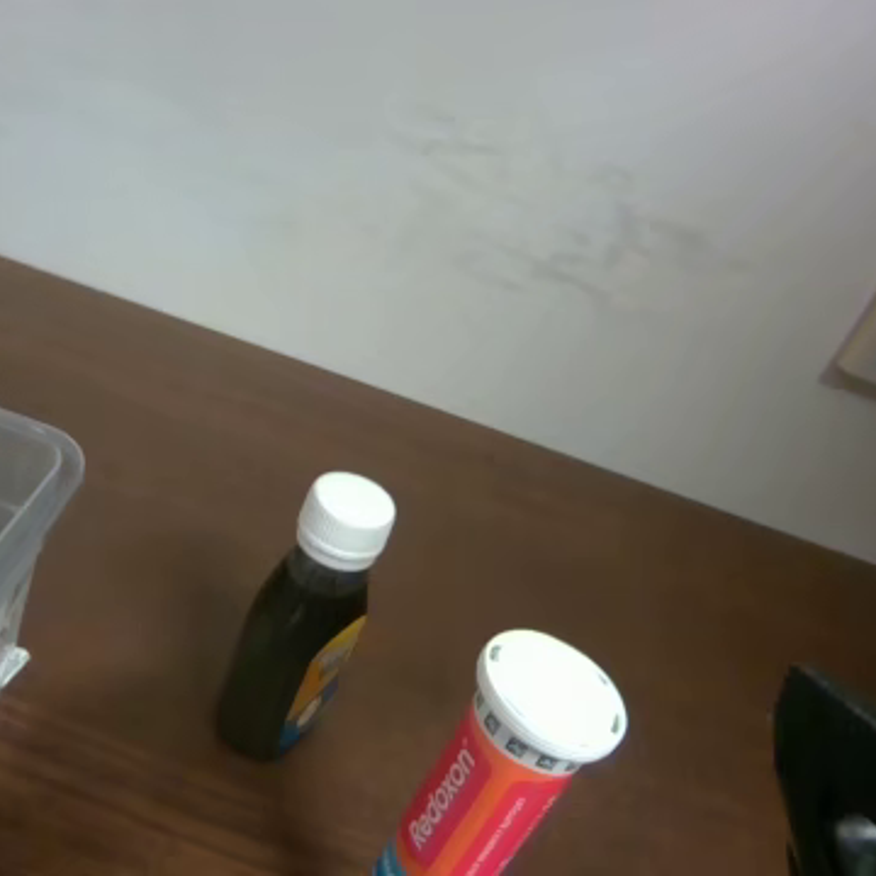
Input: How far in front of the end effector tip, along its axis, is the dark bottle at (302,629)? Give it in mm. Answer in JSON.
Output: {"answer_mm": 145}
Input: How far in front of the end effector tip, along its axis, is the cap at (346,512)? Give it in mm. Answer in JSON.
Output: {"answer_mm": 151}
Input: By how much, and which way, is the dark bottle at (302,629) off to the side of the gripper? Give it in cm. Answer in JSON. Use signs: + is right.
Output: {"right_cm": -1.1}
